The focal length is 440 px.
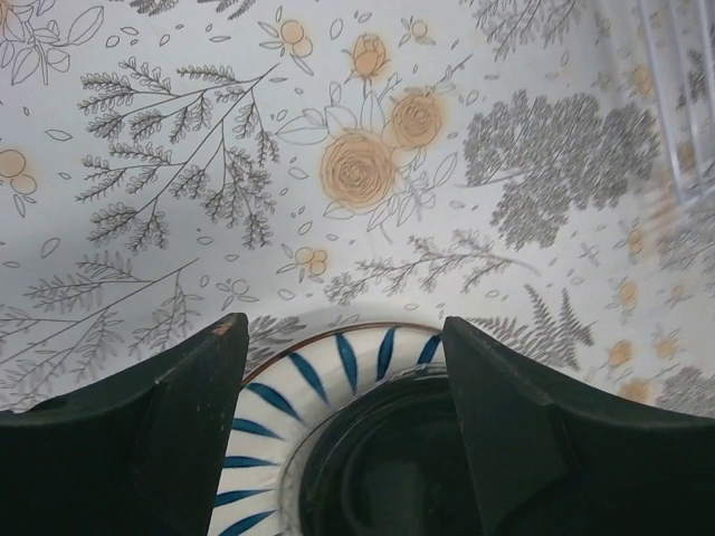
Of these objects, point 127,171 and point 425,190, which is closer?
point 127,171

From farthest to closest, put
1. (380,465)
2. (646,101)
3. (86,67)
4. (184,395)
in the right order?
(646,101), (380,465), (86,67), (184,395)

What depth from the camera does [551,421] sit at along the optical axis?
71 millimetres

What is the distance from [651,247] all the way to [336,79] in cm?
22.8

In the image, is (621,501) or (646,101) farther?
(646,101)

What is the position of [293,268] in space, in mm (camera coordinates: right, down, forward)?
(-29, -2, 230)

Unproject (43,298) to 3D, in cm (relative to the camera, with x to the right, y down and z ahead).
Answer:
(-14.5, 1.3, 20.5)

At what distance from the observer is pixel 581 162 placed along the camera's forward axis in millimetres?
256

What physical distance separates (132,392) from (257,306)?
5.87 inches

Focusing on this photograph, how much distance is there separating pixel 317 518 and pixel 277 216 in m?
0.16

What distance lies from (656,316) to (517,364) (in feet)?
0.86

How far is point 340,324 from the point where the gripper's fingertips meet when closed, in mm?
94

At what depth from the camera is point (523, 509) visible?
83 mm

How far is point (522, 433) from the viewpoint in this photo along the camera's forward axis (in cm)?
8.3

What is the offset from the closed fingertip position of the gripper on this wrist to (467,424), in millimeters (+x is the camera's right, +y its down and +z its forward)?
(34, 24, -29)

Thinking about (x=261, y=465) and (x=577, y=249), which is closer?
(x=261, y=465)

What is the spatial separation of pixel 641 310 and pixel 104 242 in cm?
32.7

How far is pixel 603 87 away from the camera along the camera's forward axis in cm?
24.9

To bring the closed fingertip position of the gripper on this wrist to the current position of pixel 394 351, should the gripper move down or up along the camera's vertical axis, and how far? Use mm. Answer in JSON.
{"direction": "down", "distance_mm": 26}

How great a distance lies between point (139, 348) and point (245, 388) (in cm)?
5.7

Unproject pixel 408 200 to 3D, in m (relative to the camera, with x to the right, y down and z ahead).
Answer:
(0.032, -0.038, 0.236)

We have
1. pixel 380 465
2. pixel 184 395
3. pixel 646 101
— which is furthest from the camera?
pixel 646 101

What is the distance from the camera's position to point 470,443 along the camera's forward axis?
0.386ft

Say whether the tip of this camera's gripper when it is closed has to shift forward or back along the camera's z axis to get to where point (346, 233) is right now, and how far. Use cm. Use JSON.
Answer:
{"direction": "forward", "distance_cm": 8.3}

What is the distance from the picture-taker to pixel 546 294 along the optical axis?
0.27m

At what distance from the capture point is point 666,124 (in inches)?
10.40

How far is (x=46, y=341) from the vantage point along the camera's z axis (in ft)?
0.69
